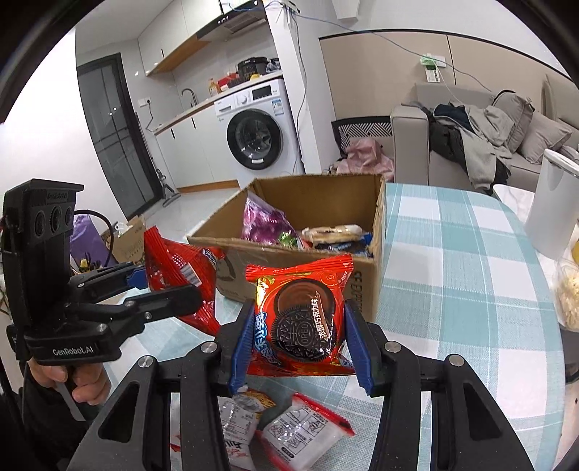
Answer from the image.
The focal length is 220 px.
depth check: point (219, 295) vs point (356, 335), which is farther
Point (219, 295).

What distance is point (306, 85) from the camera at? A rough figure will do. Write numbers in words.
Fifty-nine inches.

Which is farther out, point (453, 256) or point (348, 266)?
Point (453, 256).

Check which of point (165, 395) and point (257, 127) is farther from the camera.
Point (257, 127).

